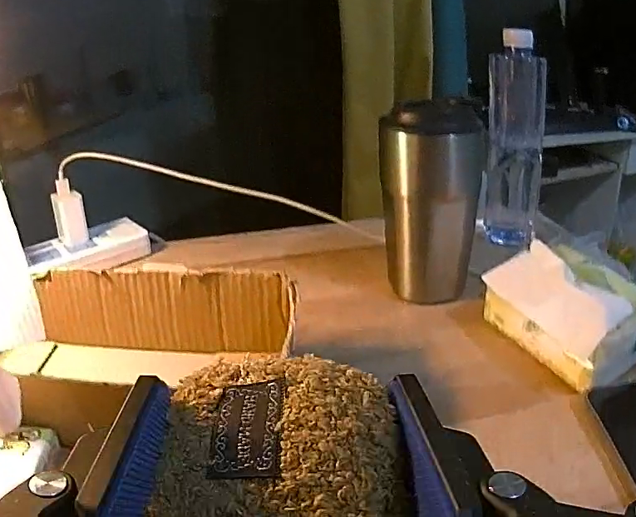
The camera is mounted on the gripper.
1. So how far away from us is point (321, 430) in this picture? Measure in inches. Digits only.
4.0
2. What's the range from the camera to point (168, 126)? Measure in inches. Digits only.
35.6
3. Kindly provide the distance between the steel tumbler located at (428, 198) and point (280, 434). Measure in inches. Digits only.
12.5
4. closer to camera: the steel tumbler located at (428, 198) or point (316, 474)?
point (316, 474)
